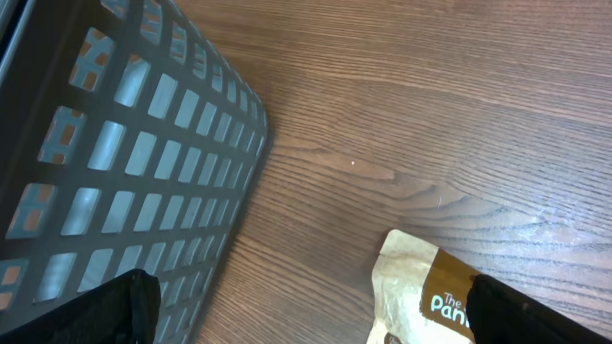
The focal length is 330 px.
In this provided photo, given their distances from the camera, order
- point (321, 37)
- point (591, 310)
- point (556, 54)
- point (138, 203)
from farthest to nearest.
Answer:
1. point (321, 37)
2. point (556, 54)
3. point (591, 310)
4. point (138, 203)

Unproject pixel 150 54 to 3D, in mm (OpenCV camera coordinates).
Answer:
(-83, -63, 174)

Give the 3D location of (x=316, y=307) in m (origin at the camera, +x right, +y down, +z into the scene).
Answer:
(0.011, 0.138, 0.329)

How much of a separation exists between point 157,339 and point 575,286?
1.140 ft

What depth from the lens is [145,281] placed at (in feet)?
0.304

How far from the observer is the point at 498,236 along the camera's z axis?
0.283 m

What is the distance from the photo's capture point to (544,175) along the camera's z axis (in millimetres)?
278

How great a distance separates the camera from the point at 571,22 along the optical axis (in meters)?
0.289

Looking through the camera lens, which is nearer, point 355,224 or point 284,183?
point 355,224

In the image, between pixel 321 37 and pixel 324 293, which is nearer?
pixel 324 293

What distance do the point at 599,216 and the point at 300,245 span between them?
26.4 centimetres

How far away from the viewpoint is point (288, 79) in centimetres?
38.1

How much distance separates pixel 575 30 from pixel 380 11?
181mm

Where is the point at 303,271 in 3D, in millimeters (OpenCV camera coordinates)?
(-2, 104, 339)

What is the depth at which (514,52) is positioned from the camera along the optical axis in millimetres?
302

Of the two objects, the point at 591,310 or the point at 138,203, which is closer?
the point at 138,203

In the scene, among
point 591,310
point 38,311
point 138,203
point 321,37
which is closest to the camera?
point 38,311

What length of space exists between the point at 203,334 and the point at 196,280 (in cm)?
11.0

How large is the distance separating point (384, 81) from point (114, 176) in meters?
0.267

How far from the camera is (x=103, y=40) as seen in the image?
149mm

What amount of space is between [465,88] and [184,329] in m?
0.359

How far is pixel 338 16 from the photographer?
0.372 meters

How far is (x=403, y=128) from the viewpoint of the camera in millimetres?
327
